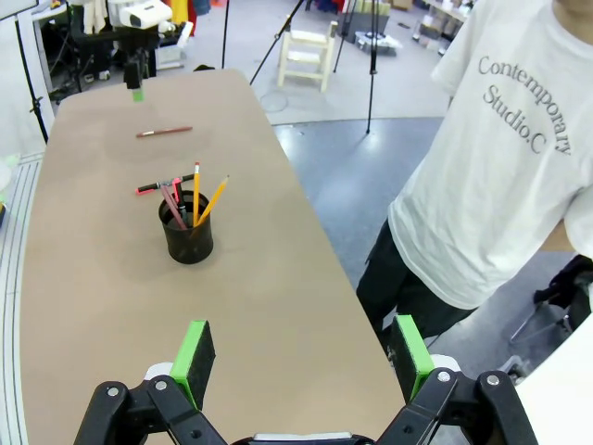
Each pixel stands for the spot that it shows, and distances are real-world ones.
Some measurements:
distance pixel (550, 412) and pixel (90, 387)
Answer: Approximately 82.8 cm.
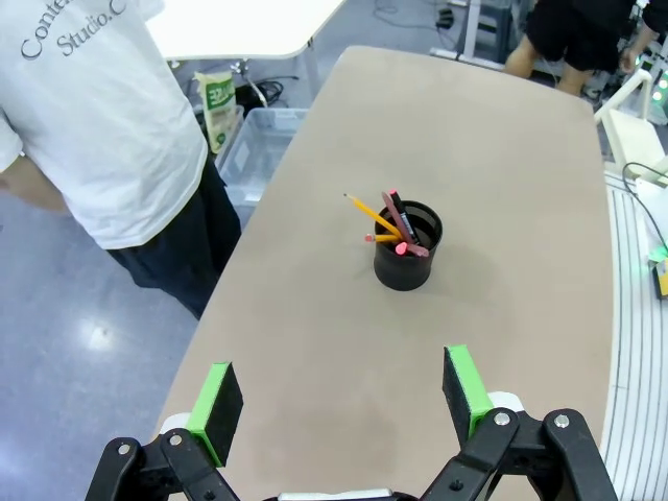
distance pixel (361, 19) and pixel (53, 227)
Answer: Approximately 269.3 cm.
